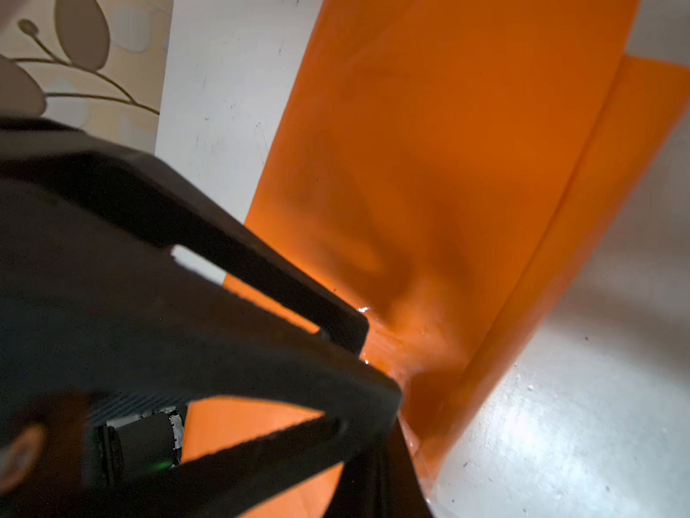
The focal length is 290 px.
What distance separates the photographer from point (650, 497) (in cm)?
10.9

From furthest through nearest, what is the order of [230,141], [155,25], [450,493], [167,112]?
[155,25] → [167,112] → [230,141] → [450,493]

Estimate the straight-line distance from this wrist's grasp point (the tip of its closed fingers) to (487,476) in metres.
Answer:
0.110

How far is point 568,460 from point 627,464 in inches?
0.89

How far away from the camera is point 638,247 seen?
110 millimetres

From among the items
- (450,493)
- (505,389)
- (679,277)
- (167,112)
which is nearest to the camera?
(679,277)

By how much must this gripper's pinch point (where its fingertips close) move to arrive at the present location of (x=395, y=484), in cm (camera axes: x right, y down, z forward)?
(0.1, -0.3, -3.3)

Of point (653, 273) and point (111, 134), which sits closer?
point (653, 273)

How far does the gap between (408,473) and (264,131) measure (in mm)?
301

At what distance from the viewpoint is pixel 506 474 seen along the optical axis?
0.147 metres

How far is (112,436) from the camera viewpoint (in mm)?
357

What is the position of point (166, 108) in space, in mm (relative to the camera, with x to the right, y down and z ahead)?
(-268, -215, 473)

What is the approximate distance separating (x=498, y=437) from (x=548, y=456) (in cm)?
2.3

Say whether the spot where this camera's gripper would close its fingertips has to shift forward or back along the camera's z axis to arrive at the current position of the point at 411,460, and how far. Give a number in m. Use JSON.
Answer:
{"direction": "back", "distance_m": 0.028}

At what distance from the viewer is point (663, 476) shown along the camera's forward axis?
0.348 feet

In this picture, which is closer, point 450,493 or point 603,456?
point 603,456

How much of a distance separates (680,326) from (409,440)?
0.414ft

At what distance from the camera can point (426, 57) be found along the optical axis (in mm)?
87

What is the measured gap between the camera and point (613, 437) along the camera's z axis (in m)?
0.117

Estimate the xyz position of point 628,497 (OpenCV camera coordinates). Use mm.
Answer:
(123, 97, 113)

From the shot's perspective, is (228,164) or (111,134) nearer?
(228,164)

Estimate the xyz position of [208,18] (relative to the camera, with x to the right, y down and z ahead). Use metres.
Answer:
(-0.171, -0.287, 0.385)

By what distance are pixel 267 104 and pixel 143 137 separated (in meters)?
0.380

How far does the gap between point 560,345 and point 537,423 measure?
39 mm

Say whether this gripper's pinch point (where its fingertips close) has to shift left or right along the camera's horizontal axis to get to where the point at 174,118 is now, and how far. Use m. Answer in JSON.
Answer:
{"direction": "left", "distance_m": 0.257}

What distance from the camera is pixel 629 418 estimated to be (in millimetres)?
113

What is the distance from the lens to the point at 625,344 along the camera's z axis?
0.114 meters
